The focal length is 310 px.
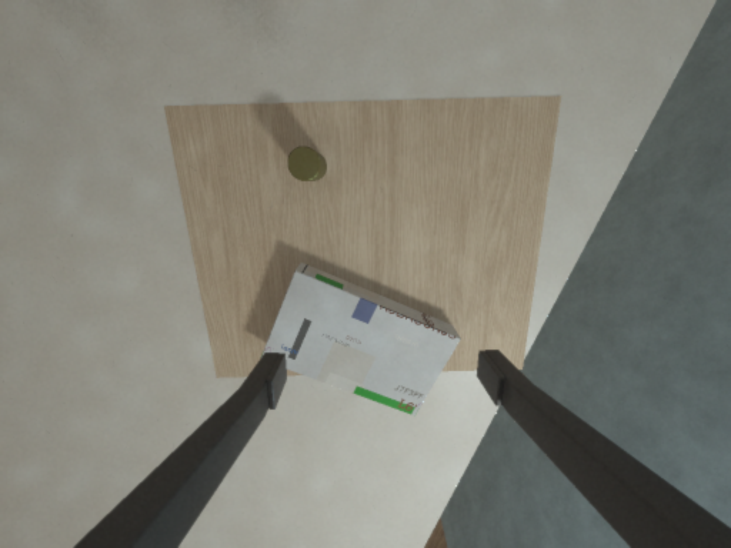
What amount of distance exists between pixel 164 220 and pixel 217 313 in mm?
111

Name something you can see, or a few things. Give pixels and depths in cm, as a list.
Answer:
- box (360,340): 32.3 cm
- cylinder (306,164): 25.6 cm

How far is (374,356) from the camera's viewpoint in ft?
1.080

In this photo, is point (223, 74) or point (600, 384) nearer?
point (223, 74)

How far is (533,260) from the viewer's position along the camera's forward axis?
33.4 cm

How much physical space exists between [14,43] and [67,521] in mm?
593

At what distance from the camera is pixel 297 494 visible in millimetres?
430

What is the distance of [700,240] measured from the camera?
509 mm

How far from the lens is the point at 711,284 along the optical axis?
476 millimetres

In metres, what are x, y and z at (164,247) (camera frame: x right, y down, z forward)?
(-0.212, -0.028, 0.326)

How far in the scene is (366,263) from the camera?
33.3 cm

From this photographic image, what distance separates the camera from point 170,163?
30.2cm

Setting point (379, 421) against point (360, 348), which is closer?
point (360, 348)

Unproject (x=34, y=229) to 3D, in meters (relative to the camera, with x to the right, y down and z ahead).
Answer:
(-0.341, -0.046, 0.319)

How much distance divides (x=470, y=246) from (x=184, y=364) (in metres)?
0.357

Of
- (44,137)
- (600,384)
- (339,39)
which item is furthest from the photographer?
(600,384)

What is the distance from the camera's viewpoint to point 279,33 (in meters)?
0.272

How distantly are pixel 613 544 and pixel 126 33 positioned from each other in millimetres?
922
